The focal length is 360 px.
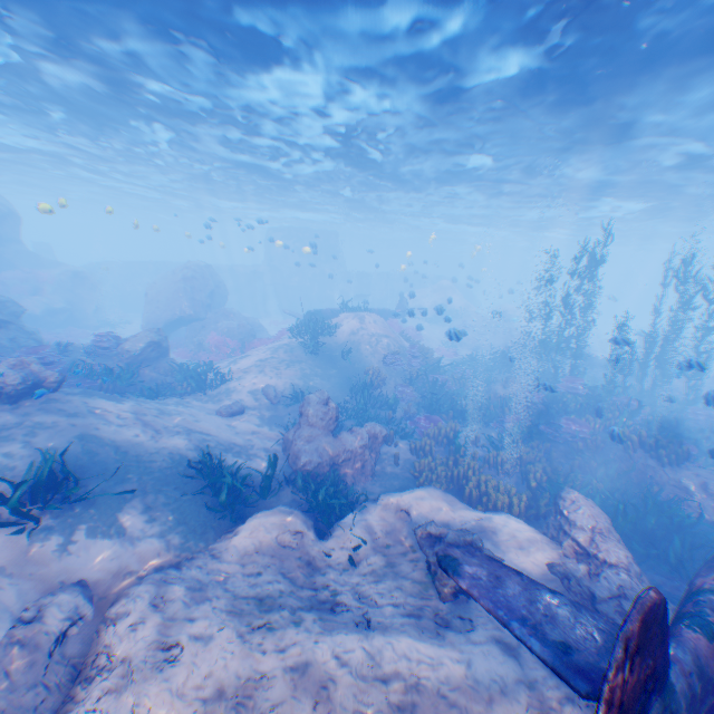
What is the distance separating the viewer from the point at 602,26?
936 centimetres

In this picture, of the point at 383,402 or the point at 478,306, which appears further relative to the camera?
the point at 478,306

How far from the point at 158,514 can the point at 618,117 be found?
802 inches

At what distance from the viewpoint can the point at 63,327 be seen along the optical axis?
90.0 ft

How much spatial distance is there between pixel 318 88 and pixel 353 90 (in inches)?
52.3

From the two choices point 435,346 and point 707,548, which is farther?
point 435,346

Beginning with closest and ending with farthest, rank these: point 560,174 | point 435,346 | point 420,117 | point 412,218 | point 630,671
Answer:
point 630,671, point 420,117, point 560,174, point 435,346, point 412,218

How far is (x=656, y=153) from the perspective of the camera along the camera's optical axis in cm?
1736

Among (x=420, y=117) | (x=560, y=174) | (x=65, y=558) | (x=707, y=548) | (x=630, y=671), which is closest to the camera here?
(x=630, y=671)

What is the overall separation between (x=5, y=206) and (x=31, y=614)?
33848 mm

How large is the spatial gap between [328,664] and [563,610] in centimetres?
312

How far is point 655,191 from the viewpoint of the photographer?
23578mm

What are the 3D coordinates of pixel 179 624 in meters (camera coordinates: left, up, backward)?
(2.55, -3.82, -5.11)

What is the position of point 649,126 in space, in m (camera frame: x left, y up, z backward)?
(-12.04, 9.47, -14.68)

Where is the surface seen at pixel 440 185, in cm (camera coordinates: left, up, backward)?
(-612, 1261, -2628)

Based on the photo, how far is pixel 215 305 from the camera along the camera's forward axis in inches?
1142

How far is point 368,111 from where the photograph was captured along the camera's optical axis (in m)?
15.2

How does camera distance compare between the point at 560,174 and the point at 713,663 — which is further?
the point at 560,174

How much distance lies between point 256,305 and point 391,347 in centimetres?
2590

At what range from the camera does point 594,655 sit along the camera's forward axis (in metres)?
3.88

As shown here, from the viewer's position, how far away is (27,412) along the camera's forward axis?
338 inches

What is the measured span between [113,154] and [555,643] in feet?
108

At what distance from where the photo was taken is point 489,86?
12617 millimetres
